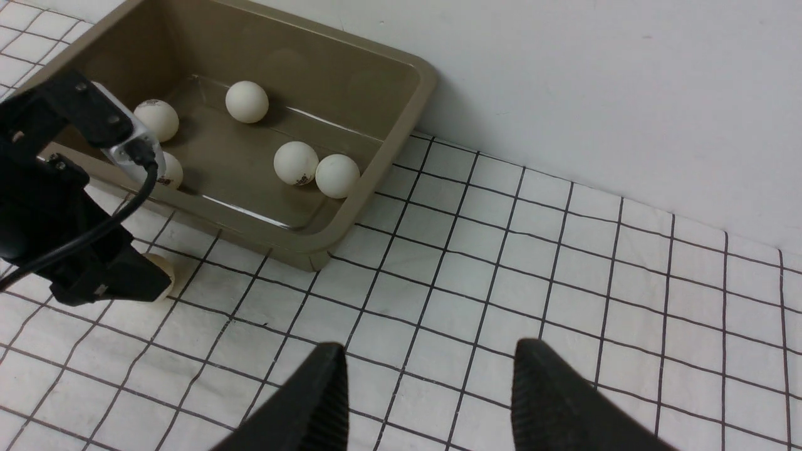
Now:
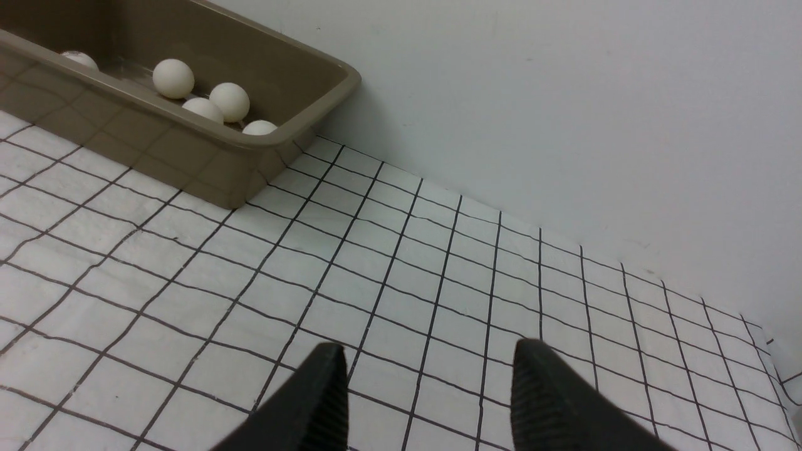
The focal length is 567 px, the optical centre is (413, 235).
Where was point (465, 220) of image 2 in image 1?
[576, 224]
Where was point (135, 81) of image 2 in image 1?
[214, 108]
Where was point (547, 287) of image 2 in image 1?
[675, 313]
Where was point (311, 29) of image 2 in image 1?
[373, 24]
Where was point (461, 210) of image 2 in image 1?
[571, 207]
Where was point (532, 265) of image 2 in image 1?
[658, 279]
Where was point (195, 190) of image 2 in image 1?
[279, 254]
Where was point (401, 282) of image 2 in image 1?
[495, 338]
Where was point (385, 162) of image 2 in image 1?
[479, 154]
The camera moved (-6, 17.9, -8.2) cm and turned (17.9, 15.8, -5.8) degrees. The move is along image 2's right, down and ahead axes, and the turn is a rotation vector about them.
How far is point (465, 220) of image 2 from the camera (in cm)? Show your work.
Match in image 1: (576, 224)
Lens distortion: small
Corrected for the turn = (576, 224) rotated by (-17.9, -15.8, 5.8) degrees = (409, 413)
Shift in y = 413 - 220 = 193 px
Pixels from centre = 413 - 235 = 178 px
Depth = (focal length * move down - pixels from centre * move ahead) / shift = (567 * 17.9 - 178 * (-8.2)) / 193 = (10149.3 - (-1459.6)) / 193 = 11608.9 / 193 = 60.1 cm
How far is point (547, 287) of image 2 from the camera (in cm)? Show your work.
Match in image 1: (675, 313)
Lens distortion: small
Corrected for the turn = (675, 313) rotated by (-17.9, -15.8, 5.8) degrees = (500, 513)
Shift in y = 513 - 287 = 226 px
Pixels from centre = 513 - 235 = 278 px
Depth = (focal length * move down - pixels from centre * move ahead) / shift = (567 * 17.9 - 278 * (-8.2)) / 226 = (10149.3 - (-2279.6)) / 226 = 12428.9 / 226 = 55.0 cm
